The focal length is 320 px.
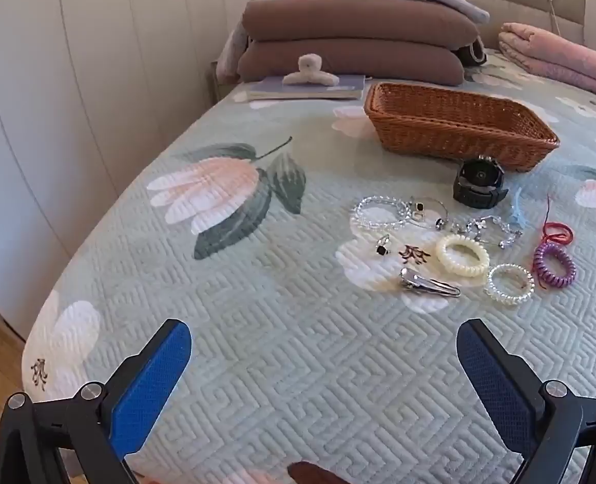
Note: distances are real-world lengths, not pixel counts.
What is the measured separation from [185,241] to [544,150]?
18.53 inches

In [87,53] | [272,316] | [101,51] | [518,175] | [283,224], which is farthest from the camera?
[101,51]

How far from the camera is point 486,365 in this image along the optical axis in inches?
3.16

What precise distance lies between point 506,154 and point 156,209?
1.561ft

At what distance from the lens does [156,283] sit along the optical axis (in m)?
0.289

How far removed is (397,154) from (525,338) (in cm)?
30.3

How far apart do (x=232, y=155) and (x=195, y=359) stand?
32.0 centimetres

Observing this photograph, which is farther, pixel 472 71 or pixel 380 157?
pixel 472 71

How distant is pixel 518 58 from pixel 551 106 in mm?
731

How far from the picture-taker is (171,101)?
1.433m

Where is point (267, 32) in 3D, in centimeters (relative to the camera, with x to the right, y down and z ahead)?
(-9.3, -55.2, 70.4)

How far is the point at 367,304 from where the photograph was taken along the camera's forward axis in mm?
250

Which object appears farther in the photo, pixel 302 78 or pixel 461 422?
pixel 302 78

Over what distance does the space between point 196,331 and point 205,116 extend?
0.522 metres

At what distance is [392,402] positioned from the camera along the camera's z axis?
19.1 centimetres

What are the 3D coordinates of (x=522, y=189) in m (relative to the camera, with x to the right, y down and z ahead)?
(0.301, -0.069, 0.344)

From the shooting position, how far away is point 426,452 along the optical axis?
6.35 inches

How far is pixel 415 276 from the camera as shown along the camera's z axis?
0.859ft

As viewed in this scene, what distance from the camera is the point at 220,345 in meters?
0.236

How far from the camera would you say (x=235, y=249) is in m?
0.315

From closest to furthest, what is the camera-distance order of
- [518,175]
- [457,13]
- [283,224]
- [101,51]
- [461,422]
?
1. [461,422]
2. [283,224]
3. [518,175]
4. [457,13]
5. [101,51]

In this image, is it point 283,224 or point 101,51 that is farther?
point 101,51

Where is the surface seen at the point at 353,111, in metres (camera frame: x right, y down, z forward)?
(0.102, -0.247, 0.556)
